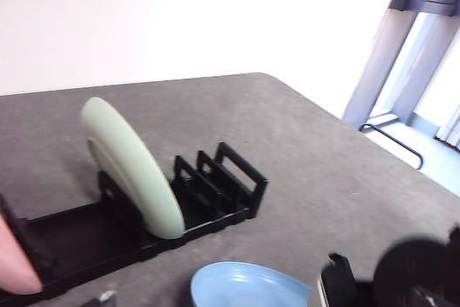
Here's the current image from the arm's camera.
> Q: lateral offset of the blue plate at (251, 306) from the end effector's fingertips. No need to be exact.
Approximately 2cm left.
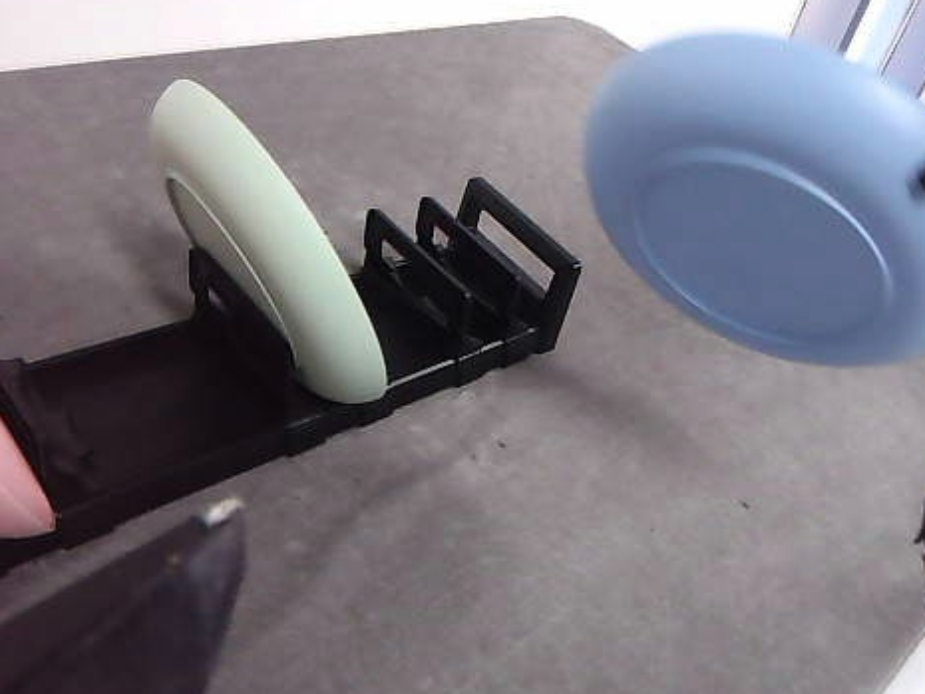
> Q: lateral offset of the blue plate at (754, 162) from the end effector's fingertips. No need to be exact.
Approximately 7cm right.
